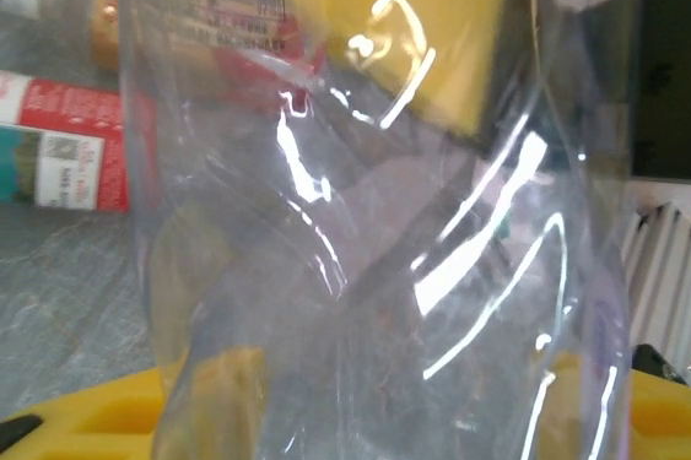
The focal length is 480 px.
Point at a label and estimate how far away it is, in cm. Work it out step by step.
Location: (61, 144)
Edge pixels: (63, 84), (63, 206)
Span in pixels = 206 - 84 = 122 px
Actual span ≈ 6.2 cm
Depth = focal length * actual span / span in pixels = 480 * 6.2 / 122 = 24.4 cm
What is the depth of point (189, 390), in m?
0.072
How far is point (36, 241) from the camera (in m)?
0.256
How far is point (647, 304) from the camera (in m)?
0.488
